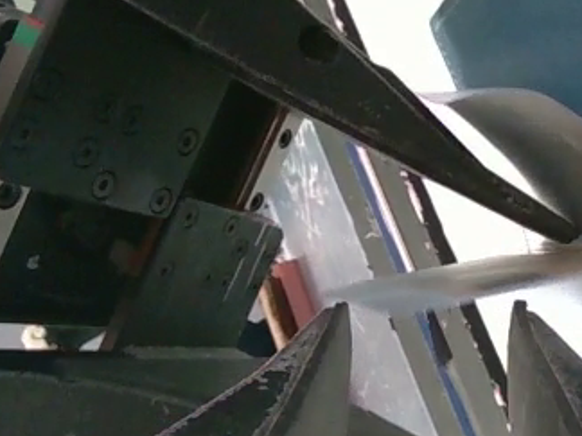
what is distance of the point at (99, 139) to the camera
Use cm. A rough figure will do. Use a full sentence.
Relative to the camera, the point at (99, 139) sits at a depth of 17 cm.
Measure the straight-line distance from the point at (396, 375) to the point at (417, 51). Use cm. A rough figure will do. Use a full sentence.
The direct distance between the point at (396, 375) and the point at (417, 51) works out to 26 cm.
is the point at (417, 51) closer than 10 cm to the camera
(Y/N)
N
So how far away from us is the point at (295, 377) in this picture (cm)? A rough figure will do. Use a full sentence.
The estimated depth of the point at (295, 377) from the camera is 11 cm.
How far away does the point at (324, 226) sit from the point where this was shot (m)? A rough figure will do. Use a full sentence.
Seen from the camera, the point at (324, 226) lies at a depth of 0.55 m.
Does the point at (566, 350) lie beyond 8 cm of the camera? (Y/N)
Y
